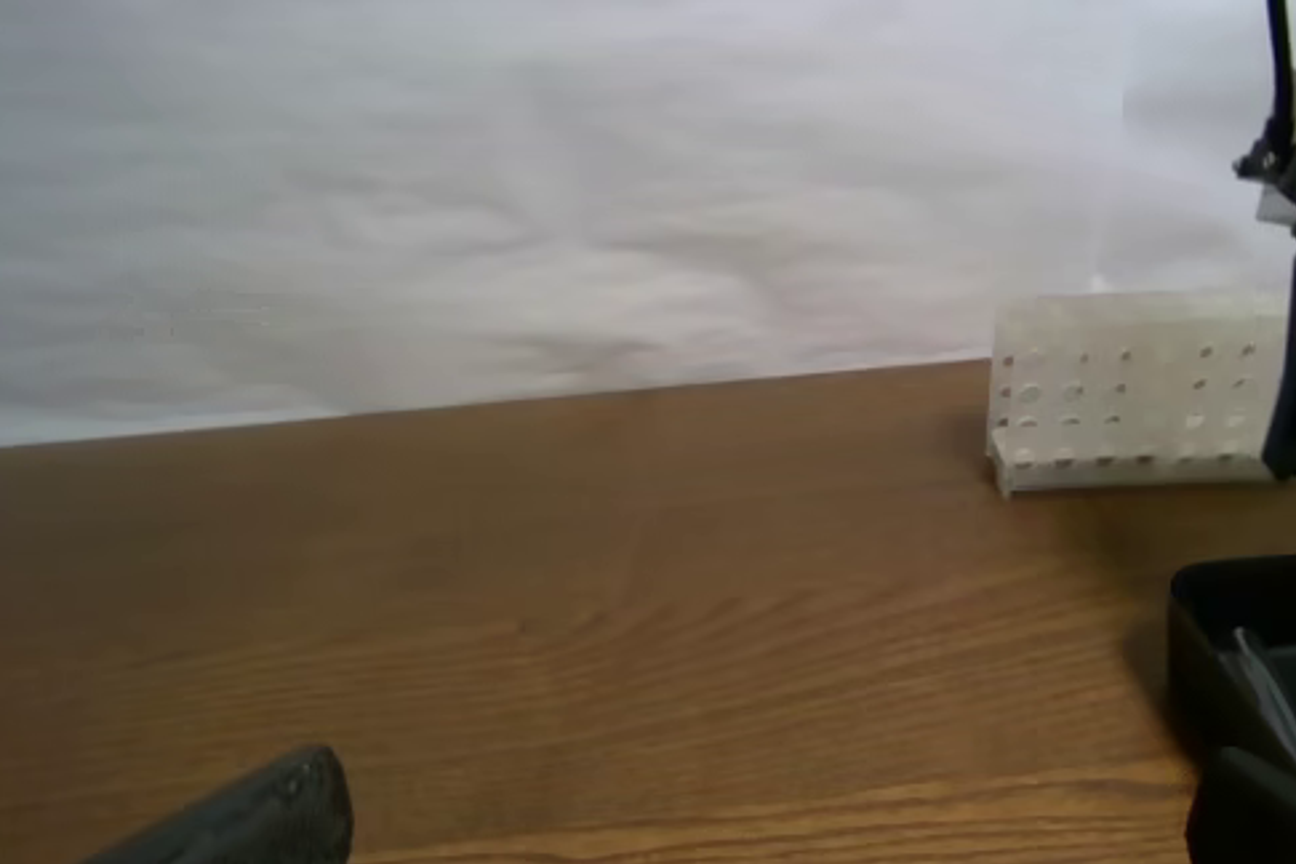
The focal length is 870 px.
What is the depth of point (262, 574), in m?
0.46
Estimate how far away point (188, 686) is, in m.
0.38
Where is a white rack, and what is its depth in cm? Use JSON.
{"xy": [1129, 401], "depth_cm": 46.4}
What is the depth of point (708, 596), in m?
0.41
